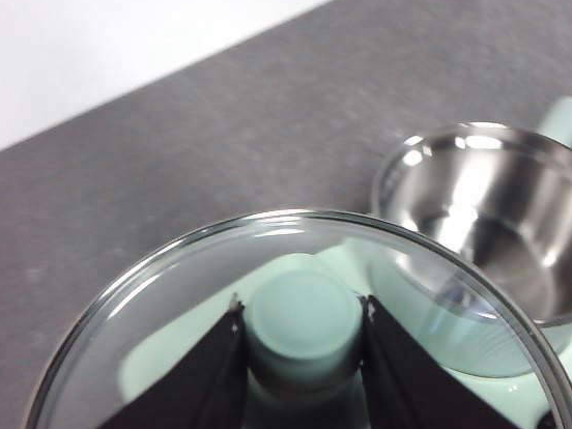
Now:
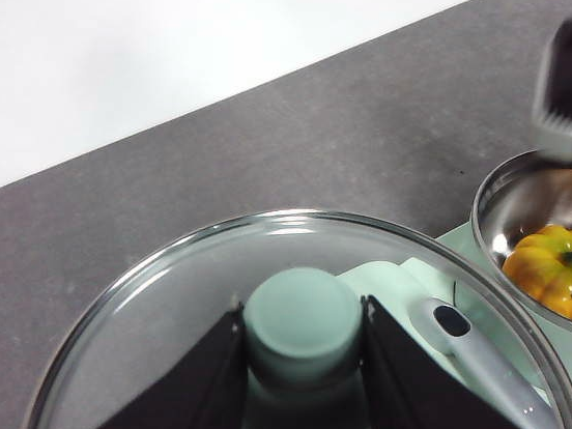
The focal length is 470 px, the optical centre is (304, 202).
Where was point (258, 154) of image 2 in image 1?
[170, 149]
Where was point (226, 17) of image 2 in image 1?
[122, 2]
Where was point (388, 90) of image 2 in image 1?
[304, 73]
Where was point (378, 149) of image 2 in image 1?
[296, 136]
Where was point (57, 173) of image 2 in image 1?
out of view
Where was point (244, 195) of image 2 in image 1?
[155, 193]
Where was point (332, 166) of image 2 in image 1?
[248, 156]
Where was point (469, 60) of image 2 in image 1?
[385, 38]
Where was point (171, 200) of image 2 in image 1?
[75, 205]
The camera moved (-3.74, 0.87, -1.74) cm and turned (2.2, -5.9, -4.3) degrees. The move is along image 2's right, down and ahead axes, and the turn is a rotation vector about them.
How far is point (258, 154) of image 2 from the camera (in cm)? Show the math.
Match in image 1: (170, 149)
Lens distortion: small
With the camera's turn undone = (170, 149) rotated by (-2.2, 5.9, 4.3) degrees = (225, 160)
Disparity in x = 225 − 258 = -33 px
Pixels from centre = 225 − 304 = -79 px
Depth = (focal length × move right − pixels from centre × move ahead) ÷ disparity = (470 × (-3.74) − (-79) × (-1.74)) ÷ (-33) = (-1757.8 − 137.46) ÷ (-33) = -1895.26 ÷ (-33) = 57.4 cm
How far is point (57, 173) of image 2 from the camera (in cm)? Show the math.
Match in image 1: out of view, so can't triangulate
Depth ≈ 59.1 cm
